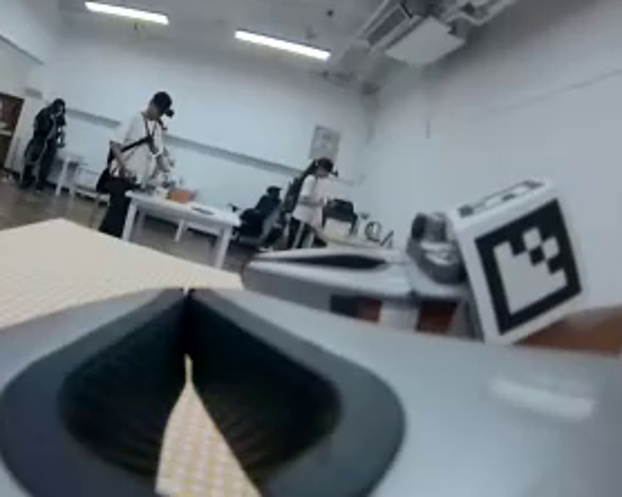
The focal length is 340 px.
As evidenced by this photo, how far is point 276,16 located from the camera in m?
3.821

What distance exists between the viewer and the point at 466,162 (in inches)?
129.05

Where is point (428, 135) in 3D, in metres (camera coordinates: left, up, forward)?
(-1.397, 1.196, 3.919)

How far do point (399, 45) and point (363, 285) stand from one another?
12.529 ft

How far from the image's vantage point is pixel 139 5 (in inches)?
141.96

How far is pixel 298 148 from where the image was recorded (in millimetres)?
5255

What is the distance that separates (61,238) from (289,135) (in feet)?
15.220

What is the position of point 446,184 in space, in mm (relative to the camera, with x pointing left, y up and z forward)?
(-1372, 567, 3546)

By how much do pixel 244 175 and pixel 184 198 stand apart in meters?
2.592

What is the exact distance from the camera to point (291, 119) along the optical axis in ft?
16.779

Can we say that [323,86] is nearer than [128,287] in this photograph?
No

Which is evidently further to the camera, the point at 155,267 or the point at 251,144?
the point at 251,144

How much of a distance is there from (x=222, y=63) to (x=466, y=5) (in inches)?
140.91

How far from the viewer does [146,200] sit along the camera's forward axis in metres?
2.283

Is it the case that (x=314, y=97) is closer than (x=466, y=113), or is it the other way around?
(x=466, y=113)

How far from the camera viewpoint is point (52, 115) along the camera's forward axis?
3.515 meters

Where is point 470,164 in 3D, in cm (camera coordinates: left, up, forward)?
(-150.8, 67.7, 321.2)

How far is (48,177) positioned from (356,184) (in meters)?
4.937

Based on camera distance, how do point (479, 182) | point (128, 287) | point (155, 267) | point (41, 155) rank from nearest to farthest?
point (128, 287), point (155, 267), point (479, 182), point (41, 155)

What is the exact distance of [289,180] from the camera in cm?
535.5

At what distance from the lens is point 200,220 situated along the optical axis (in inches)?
94.87

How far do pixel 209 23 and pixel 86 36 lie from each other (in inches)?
87.41

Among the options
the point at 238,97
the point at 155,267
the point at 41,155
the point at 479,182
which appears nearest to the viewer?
the point at 155,267
